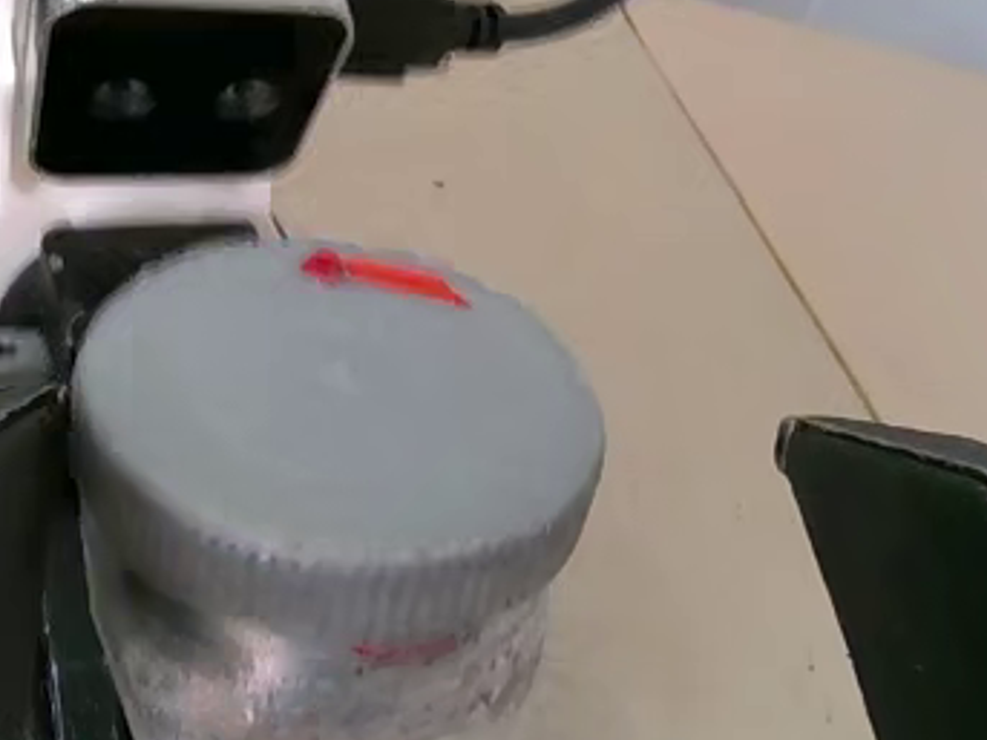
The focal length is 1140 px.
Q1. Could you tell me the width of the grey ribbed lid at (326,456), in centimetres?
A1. 4.5cm

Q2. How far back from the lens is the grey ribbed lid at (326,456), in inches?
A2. 3.7in

